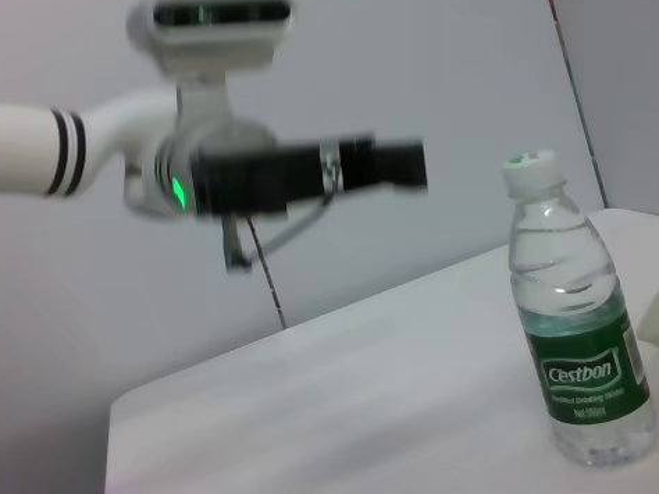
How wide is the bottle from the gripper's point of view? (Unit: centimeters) 5.8 cm.
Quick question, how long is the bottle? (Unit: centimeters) 17.9 cm.
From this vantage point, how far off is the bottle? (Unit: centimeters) 46.1 cm.
